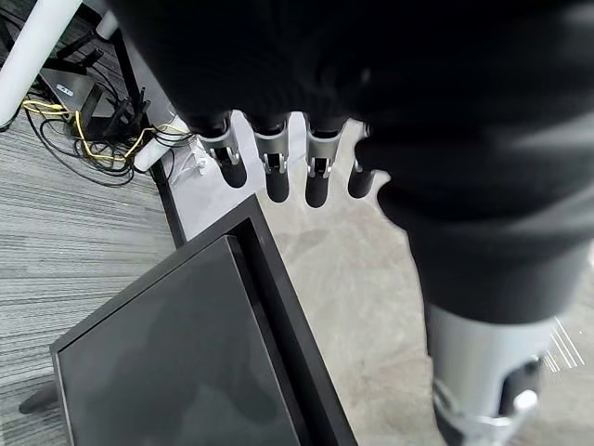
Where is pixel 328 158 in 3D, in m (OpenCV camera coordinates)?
(0.015, -0.046, 0.158)

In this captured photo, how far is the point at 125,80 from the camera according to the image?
3.502 ft

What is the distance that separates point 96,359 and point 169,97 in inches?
16.71

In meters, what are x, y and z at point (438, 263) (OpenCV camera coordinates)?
(0.030, 0.005, 0.061)

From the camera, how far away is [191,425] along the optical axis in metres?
0.299

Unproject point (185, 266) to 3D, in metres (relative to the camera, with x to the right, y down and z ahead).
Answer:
(-0.129, 0.027, 0.322)

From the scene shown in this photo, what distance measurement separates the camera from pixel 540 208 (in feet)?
0.158

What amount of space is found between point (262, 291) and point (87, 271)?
0.641m

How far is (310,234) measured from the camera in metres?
0.256

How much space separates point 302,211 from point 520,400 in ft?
0.705

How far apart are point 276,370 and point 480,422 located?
8.30 inches

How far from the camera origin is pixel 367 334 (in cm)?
22.8

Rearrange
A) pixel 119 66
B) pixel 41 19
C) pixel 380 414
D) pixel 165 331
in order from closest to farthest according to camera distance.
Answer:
pixel 380 414 < pixel 165 331 < pixel 41 19 < pixel 119 66

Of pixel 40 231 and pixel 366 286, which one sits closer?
pixel 366 286

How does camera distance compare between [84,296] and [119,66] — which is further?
[119,66]

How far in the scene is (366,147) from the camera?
64 millimetres

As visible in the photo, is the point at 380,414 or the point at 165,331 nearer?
the point at 380,414

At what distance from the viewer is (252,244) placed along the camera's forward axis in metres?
0.293

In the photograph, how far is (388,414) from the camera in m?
0.217

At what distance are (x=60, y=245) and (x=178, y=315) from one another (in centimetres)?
57.3

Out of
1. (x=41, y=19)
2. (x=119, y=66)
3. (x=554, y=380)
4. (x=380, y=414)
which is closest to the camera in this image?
(x=554, y=380)

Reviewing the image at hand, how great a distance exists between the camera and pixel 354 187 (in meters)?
0.177

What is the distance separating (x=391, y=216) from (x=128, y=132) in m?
1.069
